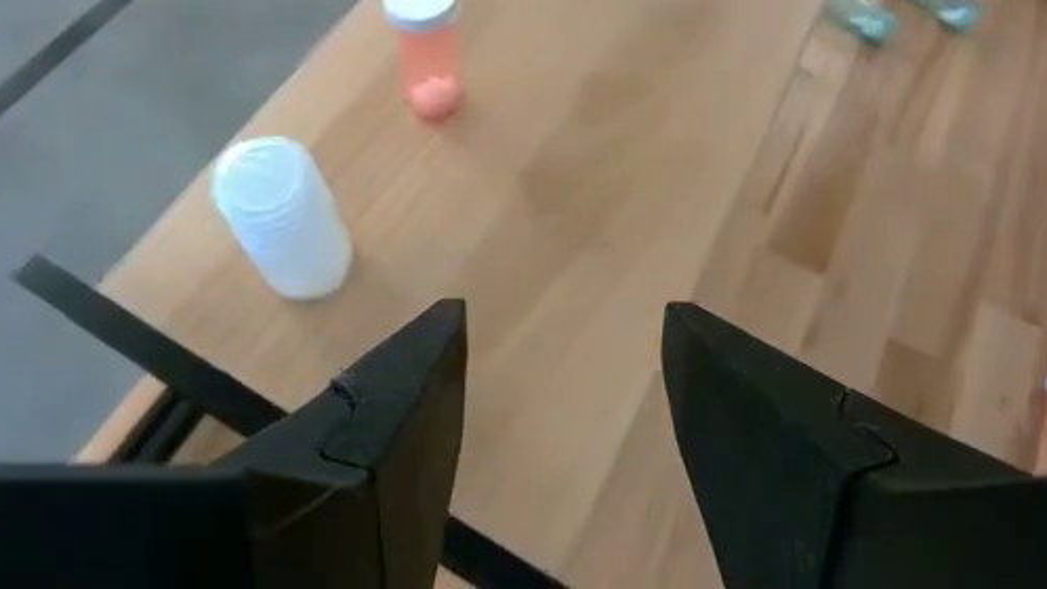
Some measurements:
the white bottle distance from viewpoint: 20.4 centimetres
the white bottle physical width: 3.2 centimetres
